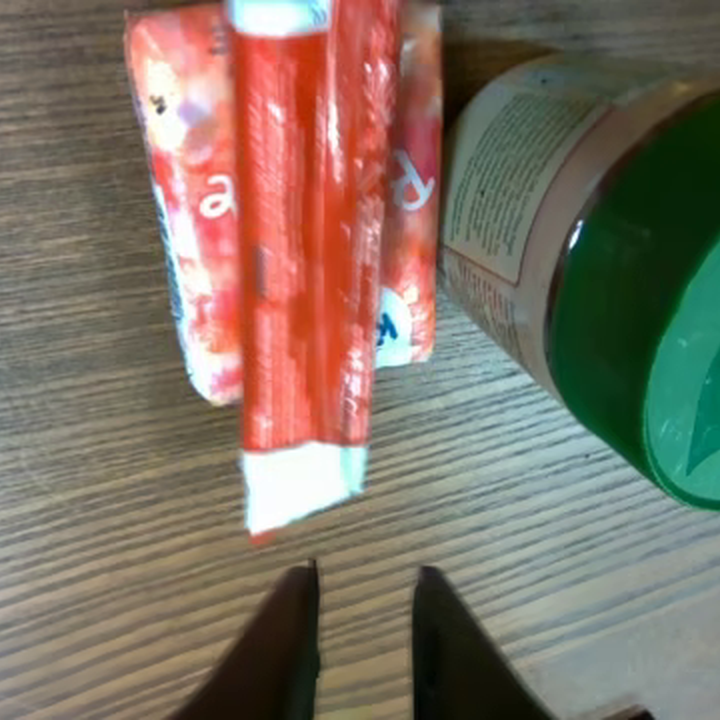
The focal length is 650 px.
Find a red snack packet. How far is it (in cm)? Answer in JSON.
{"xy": [317, 47], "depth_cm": 9.6}
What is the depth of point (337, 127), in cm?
10.1
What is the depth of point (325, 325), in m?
0.114
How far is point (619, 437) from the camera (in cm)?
9.9
